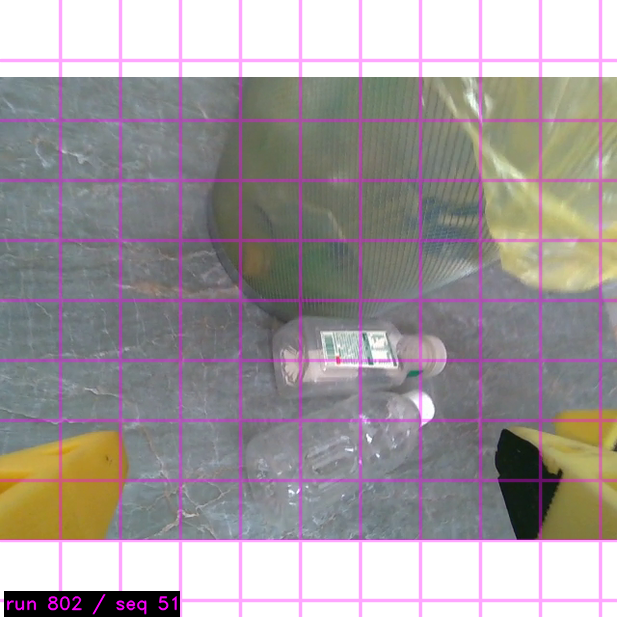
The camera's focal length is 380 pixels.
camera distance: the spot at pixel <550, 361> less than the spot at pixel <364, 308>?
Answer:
No
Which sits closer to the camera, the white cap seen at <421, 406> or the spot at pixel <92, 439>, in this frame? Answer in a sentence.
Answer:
Of the white cap seen at <421, 406> and the spot at pixel <92, 439>, the shallower in depth is the spot at pixel <92, 439>.
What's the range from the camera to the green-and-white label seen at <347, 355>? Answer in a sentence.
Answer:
From the viewpoint of this photo, the green-and-white label seen at <347, 355> is 28.3 cm away.
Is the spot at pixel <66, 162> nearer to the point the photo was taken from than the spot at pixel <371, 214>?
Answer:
No
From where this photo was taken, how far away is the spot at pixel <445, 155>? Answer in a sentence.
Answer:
From the viewpoint of this photo, the spot at pixel <445, 155> is 15.7 cm away.
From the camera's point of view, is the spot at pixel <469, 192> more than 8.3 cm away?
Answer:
Yes
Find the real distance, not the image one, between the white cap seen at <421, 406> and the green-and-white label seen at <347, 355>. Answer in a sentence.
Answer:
The distance separating the white cap seen at <421, 406> and the green-and-white label seen at <347, 355> is roughly 8.9 cm.
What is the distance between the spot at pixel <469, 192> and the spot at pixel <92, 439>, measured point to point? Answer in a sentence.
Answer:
The 3D distance between the spot at pixel <469, 192> and the spot at pixel <92, 439> comes to 17.3 cm.
